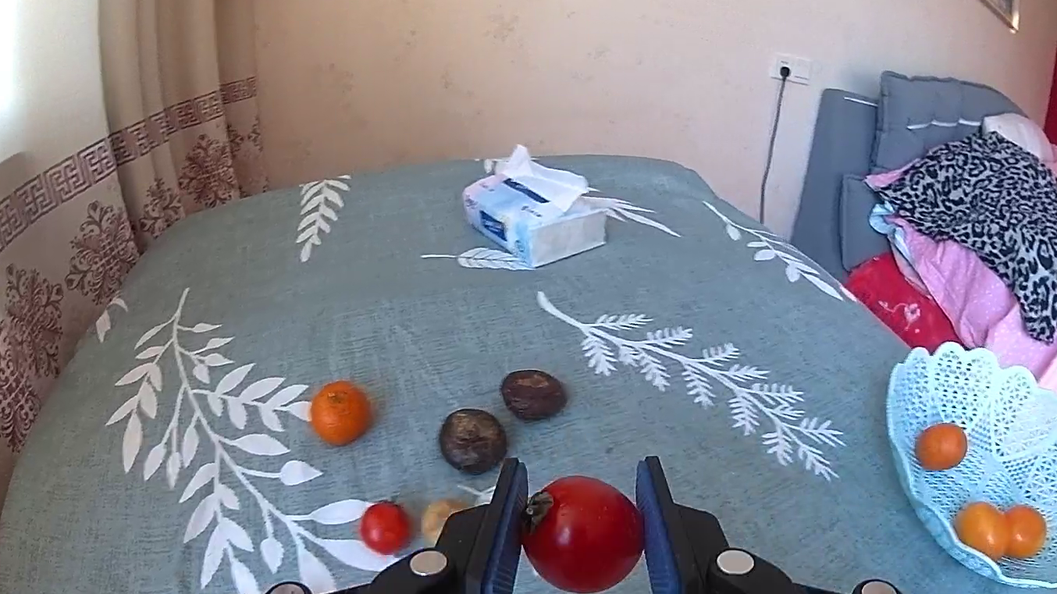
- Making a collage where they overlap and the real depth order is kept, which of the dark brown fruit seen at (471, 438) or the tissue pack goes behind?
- the tissue pack
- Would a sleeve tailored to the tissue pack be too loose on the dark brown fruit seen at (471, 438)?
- yes
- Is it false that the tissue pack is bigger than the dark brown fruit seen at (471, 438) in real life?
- no
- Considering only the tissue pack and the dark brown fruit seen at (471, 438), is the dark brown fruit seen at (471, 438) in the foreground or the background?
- the foreground
